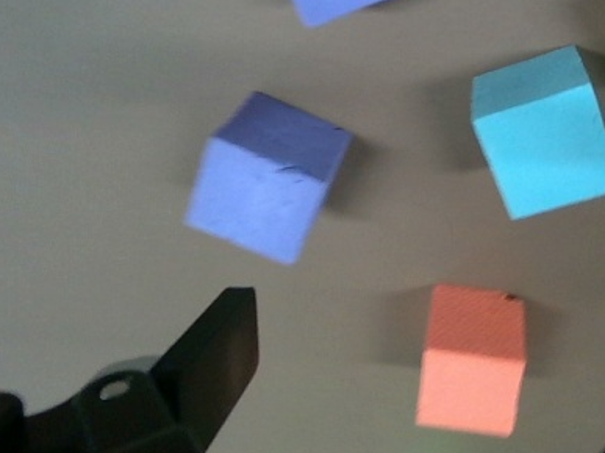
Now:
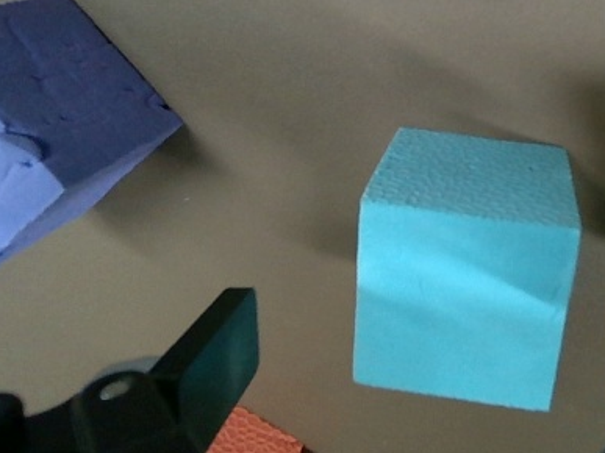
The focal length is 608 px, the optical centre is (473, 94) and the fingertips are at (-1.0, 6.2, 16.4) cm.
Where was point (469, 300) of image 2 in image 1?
[551, 147]
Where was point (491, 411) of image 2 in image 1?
[594, 204]
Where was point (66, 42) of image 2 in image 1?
[273, 115]
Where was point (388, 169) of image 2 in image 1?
[479, 100]
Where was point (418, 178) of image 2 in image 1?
[497, 97]
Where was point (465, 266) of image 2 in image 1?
[540, 129]
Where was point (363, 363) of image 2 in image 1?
[514, 206]
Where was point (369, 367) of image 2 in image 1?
[519, 207]
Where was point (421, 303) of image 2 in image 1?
[528, 160]
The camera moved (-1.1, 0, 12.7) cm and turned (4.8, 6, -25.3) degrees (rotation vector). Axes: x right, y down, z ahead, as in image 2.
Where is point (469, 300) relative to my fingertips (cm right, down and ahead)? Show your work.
Match in image 1: (551, 147)
Lens distortion: small
Corrected for the turn = (551, 147) rotated by (-4.8, -6, 25.3) degrees = (448, 211)
Disparity in y = 211 - 300 = -89 px
Pixels from centre = 211 - 94 = 117 px
Depth = (focal length · move down - pixels from centre · move ahead) / disparity = (608 · 0 - 117 · 12.7) / (-89) = (0 - 1485.9) / (-89) = -1485.9 / (-89) = 16.7 cm
Right of the camera = (x - centre x) · depth / focal length = (469 - 473) · 16.7 / 608 = -0.1 cm
Down from the camera = (y - centre y) · depth / focal length = (300 - 94) · 16.7 / 608 = 5.7 cm
From the fingertips = (right, down, depth) - fingertips = (-0.1, 5.7, 16.7) - (-1.0, 6.2, 16.4) = (0.9, -0.5, 0.3) cm
Would the fingertips close on that exact spot? yes
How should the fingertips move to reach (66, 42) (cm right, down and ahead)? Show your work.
Match in image 1: (273, 115)
Lens distortion: small
Corrected for the turn = (273, 115) rotated by (-4.8, -6, 25.3) degrees = (201, 61)
Disparity in x = 201 - 66 = 135 px
Pixels from centre = 201 - 473 = -272 px
Depth = (focal length · move right - pixels from centre · move ahead) / disparity = (608 · (-1.1) - (-272) · 12.7) / 135 = (-668.8 - (-3454.4)) / 135 = 2785.6 / 135 = 20.6 cm
Right of the camera ≈ -14.0 cm
Down from the camera ≈ -1.8 cm
From the fingertips = (right, down, depth) - fingertips = (-14.0, -1.8, 20.6) - (-1.0, 6.2, 16.4) = (-13.0, -8.0, 4.2) cm
Would the fingertips close on that exact spot? no
